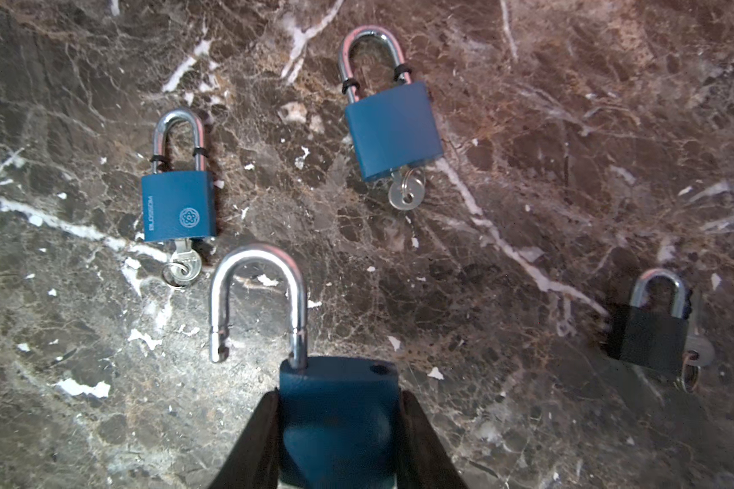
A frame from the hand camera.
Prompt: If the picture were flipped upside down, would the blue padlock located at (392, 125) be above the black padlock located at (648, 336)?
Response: no

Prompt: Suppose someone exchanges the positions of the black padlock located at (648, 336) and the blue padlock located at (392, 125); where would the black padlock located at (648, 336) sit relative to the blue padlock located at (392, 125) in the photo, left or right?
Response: left

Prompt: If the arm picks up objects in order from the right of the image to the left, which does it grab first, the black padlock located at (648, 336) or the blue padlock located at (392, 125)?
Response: the black padlock

